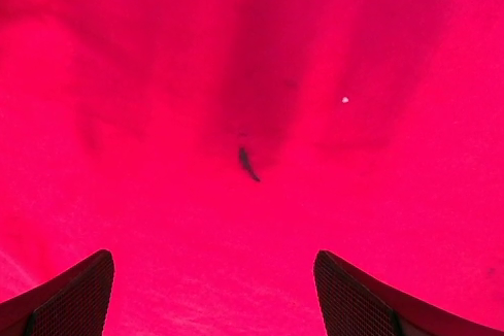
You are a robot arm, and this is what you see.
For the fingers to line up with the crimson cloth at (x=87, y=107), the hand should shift 56 millimetres left.
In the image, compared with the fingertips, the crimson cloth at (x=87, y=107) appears higher.
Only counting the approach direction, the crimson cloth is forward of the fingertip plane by 69 millimetres.
